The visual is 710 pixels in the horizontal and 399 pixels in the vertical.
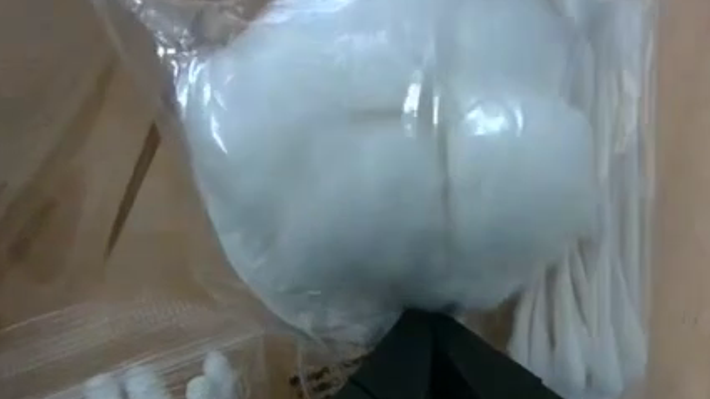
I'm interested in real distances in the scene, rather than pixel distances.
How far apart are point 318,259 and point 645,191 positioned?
76mm

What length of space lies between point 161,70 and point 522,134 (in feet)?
0.203

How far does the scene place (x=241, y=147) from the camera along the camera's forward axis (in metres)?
0.081

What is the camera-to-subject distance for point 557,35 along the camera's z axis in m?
0.091

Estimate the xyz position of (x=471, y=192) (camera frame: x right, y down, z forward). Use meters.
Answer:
(0.017, -0.001, 0.080)

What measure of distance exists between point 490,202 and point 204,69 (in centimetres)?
4.8

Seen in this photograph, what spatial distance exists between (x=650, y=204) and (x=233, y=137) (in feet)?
0.293

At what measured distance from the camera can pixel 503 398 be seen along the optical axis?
6.7 cm

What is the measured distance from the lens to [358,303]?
89mm

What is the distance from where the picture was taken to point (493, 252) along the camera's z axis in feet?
0.275

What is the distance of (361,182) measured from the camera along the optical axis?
0.079 metres

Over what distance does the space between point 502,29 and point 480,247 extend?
3.4 cm

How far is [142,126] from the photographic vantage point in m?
0.096

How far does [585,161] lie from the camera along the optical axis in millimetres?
84

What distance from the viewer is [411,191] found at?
0.079 meters

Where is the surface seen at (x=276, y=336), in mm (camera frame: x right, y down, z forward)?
(-14, 24, 93)

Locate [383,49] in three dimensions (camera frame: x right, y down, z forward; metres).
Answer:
(0.004, -0.022, 0.081)

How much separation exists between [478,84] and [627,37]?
0.173 feet
